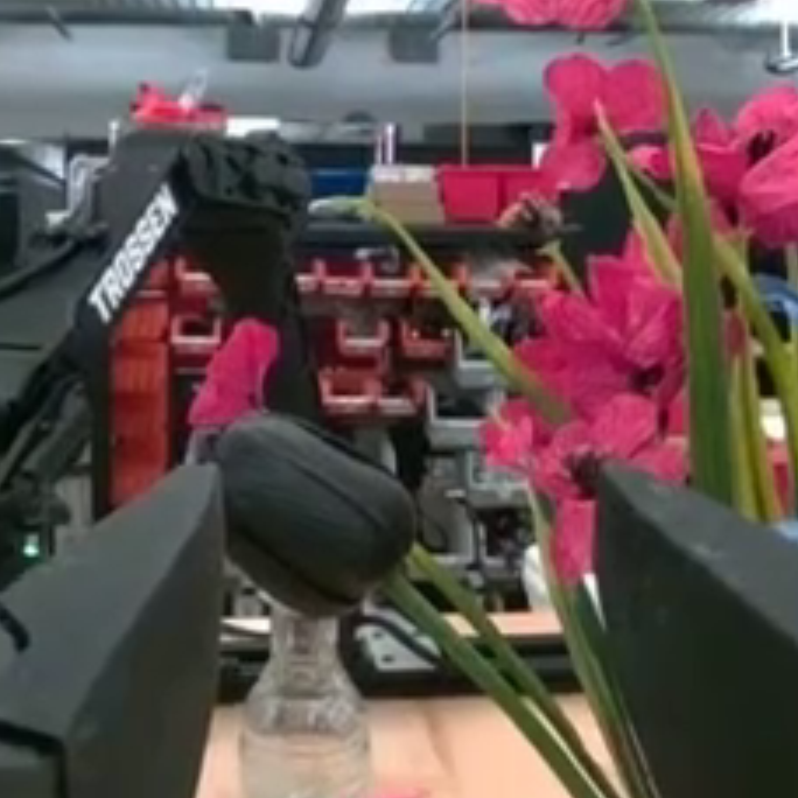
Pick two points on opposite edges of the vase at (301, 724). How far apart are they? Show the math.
Physical size ≈ 6.6 cm
Endpoints: (243, 724), (365, 724)
Apparent size = 365 - 243 = 122 px
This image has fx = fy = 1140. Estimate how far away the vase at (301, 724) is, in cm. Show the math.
Distance = focal length × physical size / apparent size = 1140 × 6.6 / 122 = 61.7 cm
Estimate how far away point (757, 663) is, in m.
0.074
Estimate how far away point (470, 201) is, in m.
2.409
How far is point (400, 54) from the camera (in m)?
5.262
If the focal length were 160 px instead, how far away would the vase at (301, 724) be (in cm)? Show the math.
Distance = focal length × physical size / apparent size = 160 × 6.6 / 122 = 8.7 cm
